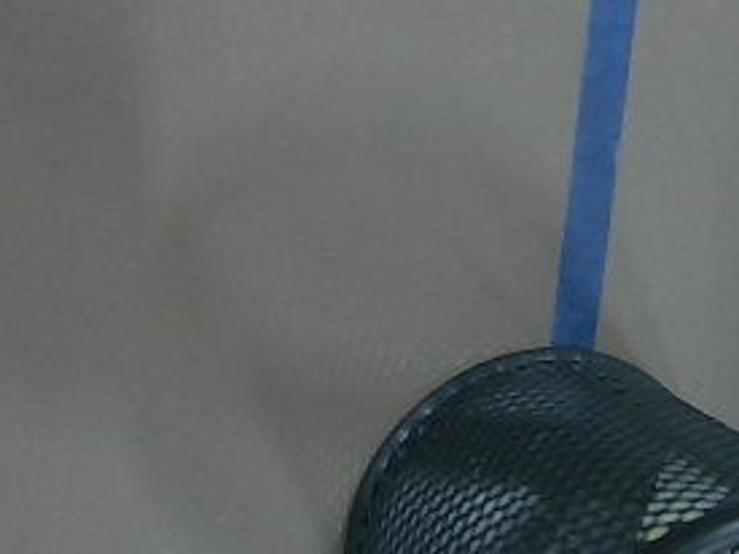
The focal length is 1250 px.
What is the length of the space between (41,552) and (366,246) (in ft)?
0.271

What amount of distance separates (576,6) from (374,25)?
0.135 ft

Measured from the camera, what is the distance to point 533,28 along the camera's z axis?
240mm

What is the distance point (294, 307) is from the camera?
0.787 ft

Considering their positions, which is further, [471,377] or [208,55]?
[471,377]

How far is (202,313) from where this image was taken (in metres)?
0.236

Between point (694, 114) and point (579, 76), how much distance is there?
0.027 meters

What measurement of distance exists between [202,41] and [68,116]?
0.089ft

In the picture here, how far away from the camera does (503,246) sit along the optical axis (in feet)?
0.812

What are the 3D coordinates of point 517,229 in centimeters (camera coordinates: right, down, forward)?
(3.0, -0.9, 24.8)

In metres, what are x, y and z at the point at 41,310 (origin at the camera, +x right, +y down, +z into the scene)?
(-0.058, 0.006, 0.229)

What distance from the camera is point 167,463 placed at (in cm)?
24.0

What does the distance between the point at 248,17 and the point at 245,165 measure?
27 millimetres

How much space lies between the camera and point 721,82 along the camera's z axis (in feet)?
0.827

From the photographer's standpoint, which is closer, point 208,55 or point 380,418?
point 208,55

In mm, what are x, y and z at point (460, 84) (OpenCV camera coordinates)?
(18, -37, 239)

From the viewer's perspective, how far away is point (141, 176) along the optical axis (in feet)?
0.749

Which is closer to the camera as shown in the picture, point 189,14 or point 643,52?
point 189,14

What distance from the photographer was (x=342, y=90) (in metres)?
0.234

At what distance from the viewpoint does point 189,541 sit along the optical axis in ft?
0.801

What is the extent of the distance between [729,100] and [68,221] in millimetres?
134
